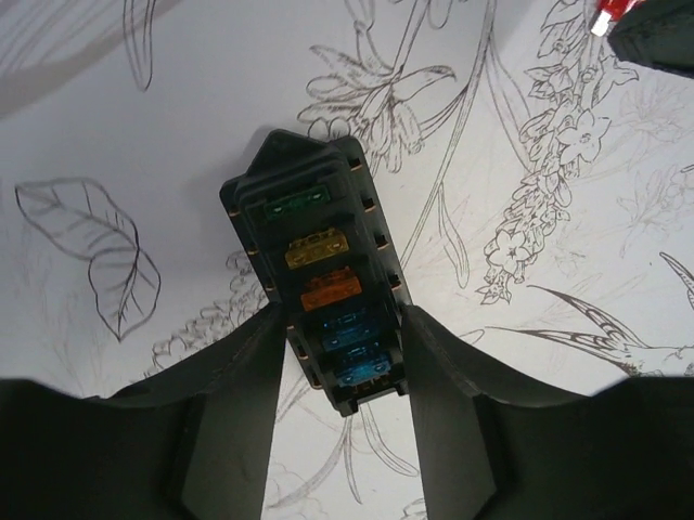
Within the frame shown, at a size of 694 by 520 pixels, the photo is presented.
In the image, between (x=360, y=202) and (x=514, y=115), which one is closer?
(x=360, y=202)

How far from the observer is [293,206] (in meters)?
0.125

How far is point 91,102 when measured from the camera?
13.7 centimetres

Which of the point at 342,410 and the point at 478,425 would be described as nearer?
the point at 478,425

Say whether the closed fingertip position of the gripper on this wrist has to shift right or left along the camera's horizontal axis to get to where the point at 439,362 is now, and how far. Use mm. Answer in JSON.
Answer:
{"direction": "right", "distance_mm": 26}

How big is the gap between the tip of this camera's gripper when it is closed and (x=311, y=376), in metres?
0.030

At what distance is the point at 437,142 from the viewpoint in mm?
157

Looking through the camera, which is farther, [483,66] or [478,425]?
[483,66]

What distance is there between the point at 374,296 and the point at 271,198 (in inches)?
1.81

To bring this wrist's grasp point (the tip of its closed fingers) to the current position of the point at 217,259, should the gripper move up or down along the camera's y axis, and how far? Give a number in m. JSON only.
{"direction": "up", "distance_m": 0.019}

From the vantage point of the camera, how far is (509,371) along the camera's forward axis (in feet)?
0.287

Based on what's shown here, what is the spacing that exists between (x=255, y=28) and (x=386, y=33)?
0.043 metres

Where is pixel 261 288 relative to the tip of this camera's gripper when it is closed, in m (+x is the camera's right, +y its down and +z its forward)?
(-0.028, -0.007, 0.019)

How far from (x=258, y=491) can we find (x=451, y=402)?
0.193ft

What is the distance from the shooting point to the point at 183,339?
17.3 centimetres

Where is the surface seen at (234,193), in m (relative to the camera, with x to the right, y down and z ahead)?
(-0.039, -0.023, 0.145)

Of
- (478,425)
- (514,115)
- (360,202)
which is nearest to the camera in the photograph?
(478,425)

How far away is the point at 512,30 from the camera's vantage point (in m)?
0.146

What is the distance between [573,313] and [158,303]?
18.0 cm

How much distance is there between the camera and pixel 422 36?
0.468 feet

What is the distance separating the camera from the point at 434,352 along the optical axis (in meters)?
0.098

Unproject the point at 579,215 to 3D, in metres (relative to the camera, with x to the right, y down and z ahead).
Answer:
(0.097, -0.019, 0.176)

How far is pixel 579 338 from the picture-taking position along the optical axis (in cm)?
20.0

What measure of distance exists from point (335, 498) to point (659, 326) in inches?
7.21

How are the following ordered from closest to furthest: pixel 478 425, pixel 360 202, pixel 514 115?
1. pixel 478 425
2. pixel 360 202
3. pixel 514 115

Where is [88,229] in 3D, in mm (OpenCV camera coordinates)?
(-93, -12, 152)

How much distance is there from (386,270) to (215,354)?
7.9 centimetres
